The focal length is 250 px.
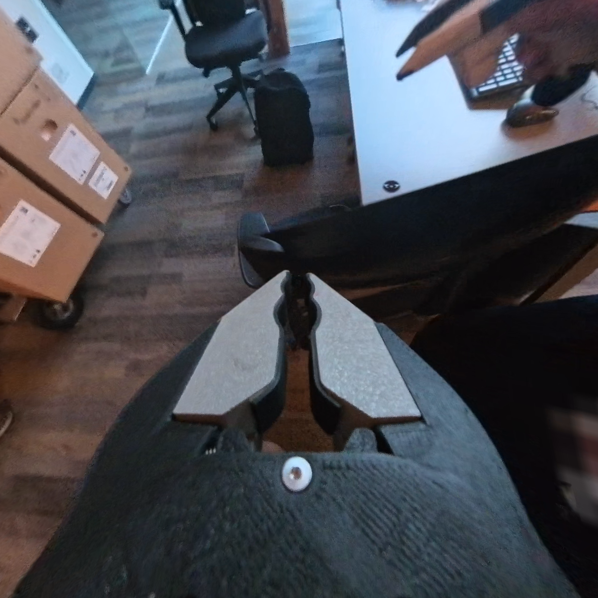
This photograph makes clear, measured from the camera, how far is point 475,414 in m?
0.328

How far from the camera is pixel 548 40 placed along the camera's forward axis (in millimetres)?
210

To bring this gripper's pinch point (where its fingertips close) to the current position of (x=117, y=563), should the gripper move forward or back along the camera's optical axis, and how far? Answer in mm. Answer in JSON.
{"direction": "back", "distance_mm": 113}

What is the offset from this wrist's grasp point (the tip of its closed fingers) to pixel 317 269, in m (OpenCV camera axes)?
(0.020, -0.016, 0.115)

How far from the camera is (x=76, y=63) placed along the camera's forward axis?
2.313m

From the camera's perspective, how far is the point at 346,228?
0.243 metres

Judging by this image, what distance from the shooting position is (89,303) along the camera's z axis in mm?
1472

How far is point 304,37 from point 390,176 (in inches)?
107.70

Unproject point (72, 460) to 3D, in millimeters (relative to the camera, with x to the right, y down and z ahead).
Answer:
(-1029, 734, 1138)

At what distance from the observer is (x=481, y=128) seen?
0.557m

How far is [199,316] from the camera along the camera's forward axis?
1334 mm

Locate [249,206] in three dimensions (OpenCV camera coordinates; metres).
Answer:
(-0.314, -0.582, 1.587)

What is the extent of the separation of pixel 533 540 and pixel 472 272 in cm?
95.9

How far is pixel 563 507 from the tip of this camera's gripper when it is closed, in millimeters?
311

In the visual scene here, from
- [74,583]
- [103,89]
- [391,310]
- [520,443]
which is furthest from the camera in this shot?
[103,89]

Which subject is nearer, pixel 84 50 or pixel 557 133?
pixel 557 133

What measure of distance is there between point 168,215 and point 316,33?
219.9cm

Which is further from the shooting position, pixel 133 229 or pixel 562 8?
pixel 133 229

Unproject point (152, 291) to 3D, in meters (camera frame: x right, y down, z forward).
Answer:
(-0.838, -0.042, 1.437)

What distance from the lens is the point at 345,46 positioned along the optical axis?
0.761 m

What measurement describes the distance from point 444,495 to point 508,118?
783 mm

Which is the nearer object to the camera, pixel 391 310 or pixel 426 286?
pixel 426 286

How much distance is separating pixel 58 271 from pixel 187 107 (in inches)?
71.28

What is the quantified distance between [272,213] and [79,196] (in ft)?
3.082

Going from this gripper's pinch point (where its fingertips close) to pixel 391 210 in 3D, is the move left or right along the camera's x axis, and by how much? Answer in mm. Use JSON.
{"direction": "right", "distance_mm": 89}

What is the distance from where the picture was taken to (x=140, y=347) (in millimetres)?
1312

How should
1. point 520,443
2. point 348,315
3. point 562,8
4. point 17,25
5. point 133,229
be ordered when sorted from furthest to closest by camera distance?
point 17,25 → point 133,229 → point 520,443 → point 562,8 → point 348,315
